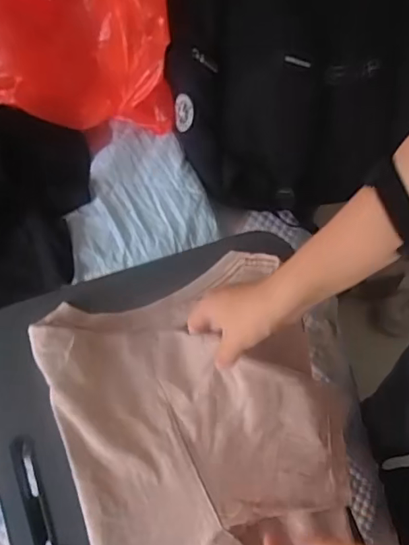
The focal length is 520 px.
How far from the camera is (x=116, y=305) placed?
1.988 feet

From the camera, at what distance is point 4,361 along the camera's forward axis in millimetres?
593

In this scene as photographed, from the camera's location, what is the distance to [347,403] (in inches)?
32.35

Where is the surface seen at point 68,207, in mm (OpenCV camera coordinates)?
(-209, -88, 860)

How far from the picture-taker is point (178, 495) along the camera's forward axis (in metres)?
0.519

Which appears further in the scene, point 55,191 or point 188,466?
point 55,191

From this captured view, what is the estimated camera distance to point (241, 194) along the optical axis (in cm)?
89.6

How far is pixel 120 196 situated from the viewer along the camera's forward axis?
0.881 meters

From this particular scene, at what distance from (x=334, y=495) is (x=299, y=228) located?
0.500 meters

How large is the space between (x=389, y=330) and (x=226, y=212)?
0.723m

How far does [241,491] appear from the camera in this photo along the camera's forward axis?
1.664 feet

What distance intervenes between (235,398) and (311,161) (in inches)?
19.07

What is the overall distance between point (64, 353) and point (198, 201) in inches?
15.77

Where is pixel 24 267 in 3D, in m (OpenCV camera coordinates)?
(-0.271, 0.005, 0.820)

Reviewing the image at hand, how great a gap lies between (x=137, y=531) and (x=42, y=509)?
117mm

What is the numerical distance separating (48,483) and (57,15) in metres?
0.725

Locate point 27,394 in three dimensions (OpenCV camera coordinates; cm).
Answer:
(-20.1, 14.6, 58.8)

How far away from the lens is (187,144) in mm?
871

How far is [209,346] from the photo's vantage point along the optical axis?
53.9 cm
